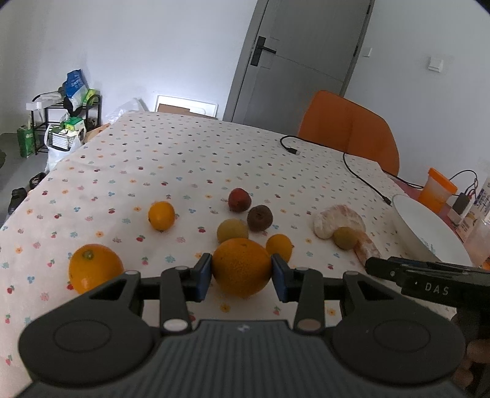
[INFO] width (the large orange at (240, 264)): 0.036 meters
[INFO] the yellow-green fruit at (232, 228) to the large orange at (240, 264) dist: 0.060 meters
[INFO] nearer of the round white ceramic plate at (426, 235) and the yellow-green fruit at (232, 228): the yellow-green fruit
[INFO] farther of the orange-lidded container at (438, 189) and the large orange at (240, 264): the orange-lidded container
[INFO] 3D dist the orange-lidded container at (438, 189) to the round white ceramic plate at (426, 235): 0.207 meters
